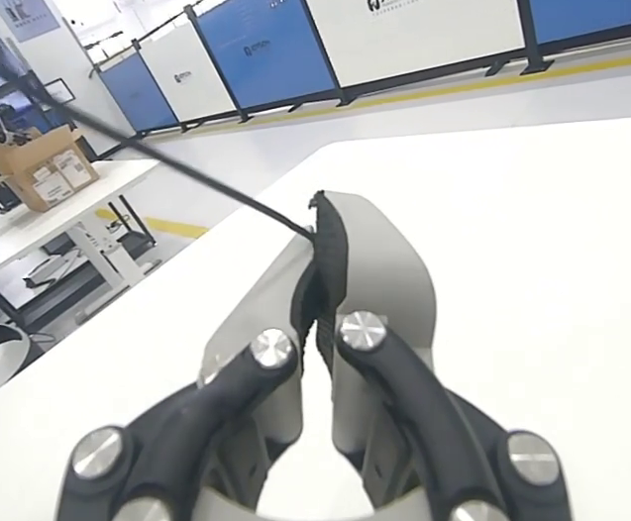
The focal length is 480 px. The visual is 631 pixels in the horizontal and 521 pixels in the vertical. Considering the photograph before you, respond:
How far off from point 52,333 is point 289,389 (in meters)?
2.321

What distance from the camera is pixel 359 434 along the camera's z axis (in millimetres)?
91

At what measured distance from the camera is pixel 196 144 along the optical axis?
3.831m

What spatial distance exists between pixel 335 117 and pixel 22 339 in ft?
7.064

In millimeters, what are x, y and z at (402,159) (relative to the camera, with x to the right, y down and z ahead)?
(113, -126, 543)

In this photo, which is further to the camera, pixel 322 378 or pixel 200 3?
pixel 200 3

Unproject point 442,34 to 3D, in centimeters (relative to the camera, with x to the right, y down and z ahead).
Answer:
(74.2, -129.4, 244.6)

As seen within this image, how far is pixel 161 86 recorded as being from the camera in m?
4.209

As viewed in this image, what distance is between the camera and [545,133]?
45.2 cm

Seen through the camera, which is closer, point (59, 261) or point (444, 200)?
point (444, 200)

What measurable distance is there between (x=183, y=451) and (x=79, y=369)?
17.33 inches

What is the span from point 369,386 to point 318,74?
3.308 m

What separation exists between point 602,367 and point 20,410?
0.480 m

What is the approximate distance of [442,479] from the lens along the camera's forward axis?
0.210 feet

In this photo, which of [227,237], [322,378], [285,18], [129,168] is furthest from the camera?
[285,18]

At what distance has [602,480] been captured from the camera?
0.194 m

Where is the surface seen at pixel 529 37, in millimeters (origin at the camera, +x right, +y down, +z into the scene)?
(1109, -1146, 2183)

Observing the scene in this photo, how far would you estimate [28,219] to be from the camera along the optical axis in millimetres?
1590

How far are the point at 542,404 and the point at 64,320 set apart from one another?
229.7cm

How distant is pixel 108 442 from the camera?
0.237 ft

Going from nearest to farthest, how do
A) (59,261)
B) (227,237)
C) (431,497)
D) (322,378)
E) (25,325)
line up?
(431,497)
(322,378)
(227,237)
(25,325)
(59,261)

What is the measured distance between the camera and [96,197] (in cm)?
142.6

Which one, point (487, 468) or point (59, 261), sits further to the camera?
point (59, 261)
